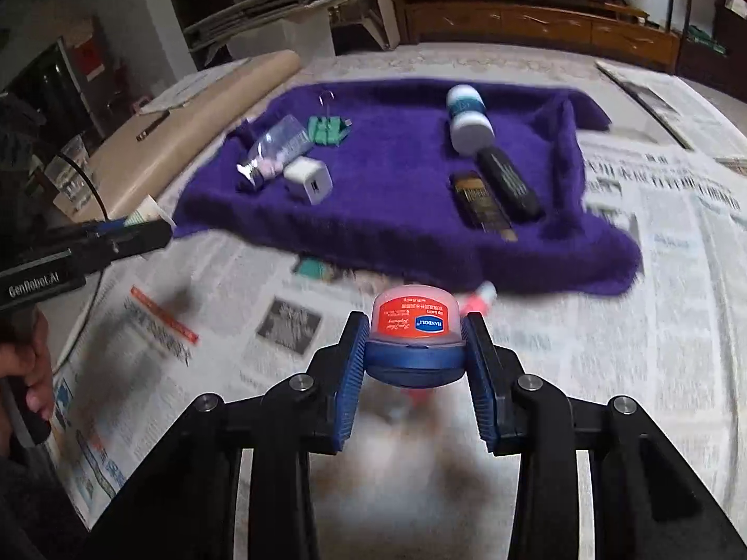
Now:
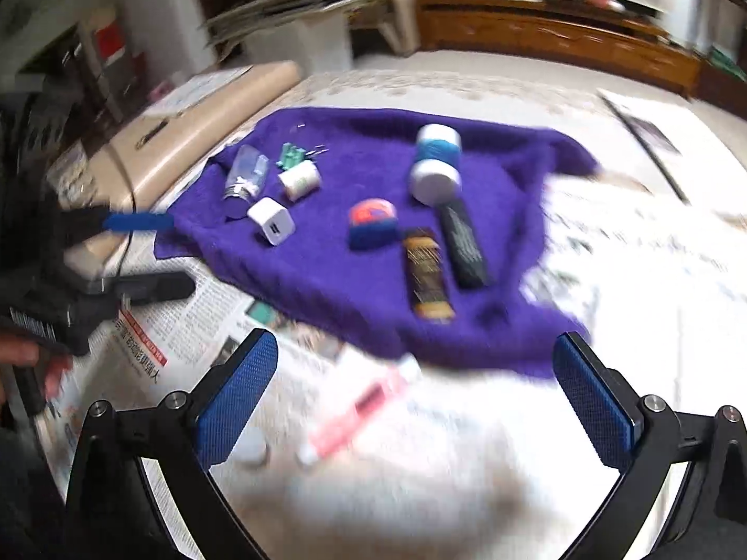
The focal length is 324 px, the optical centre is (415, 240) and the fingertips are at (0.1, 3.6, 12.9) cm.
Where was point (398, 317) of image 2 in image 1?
[476, 237]
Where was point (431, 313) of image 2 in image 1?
[501, 237]
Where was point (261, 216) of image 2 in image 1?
[300, 174]
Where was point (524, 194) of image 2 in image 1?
[551, 142]
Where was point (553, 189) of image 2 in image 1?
[577, 138]
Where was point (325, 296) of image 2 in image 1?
[394, 231]
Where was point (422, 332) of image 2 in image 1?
[503, 246]
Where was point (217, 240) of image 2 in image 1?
[256, 200]
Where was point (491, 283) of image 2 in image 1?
[545, 212]
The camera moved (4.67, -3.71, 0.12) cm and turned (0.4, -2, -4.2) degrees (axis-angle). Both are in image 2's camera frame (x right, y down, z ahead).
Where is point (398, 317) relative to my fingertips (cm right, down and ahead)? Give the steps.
In image 1: (476, 237)
Lens distortion: small
Without the rotation = (476, 237) rotated by (-0.4, 2, 4.2) degrees = (488, 244)
Disparity in x = 488 - 398 = 90 px
Pixels from centre = 488 - 415 = 73 px
Depth = (focal length * move right - pixels from centre * move ahead) / disparity = (324 * 4.67 - 73 * 0.12) / 90 = (1513.08 - 8.76) / 90 = 1504.32 / 90 = 16.7 cm
Right of the camera = (x - centre x) * depth / focal length = (398 - 415) * 16.7 / 324 = -0.9 cm
Down from the camera = (y - centre y) * depth / focal length = (317 - 240) * 16.7 / 324 = 4.0 cm
From the fingertips = (right, down, depth) - fingertips = (-0.9, 4.0, 16.7) - (0.1, 3.6, 12.9) = (-1.0, 0.4, 3.8) cm
Between the fingers? no
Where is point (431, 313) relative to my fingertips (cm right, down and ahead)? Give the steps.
In image 1: (501, 237)
Lens distortion: small
Without the rotation = (501, 237) rotated by (-0.4, 2, 4.2) degrees = (513, 246)
Disparity in x = 513 - 431 = 82 px
Pixels from centre = 513 - 415 = 98 px
Depth = (focal length * move right - pixels from centre * move ahead) / disparity = (324 * 4.67 - 98 * 0.12) / 82 = (1513.08 - 11.76) / 82 = 1501.32 / 82 = 18.3 cm
Right of the camera = (x - centre x) * depth / focal length = (431 - 415) * 18.3 / 324 = 0.9 cm
Down from the camera = (y - centre y) * depth / focal length = (313 - 240) * 18.3 / 324 = 4.1 cm
From the fingertips = (right, down, depth) - fingertips = (0.9, 4.1, 18.3) - (0.1, 3.6, 12.9) = (0.8, 0.5, 5.4) cm
Between the fingers? no
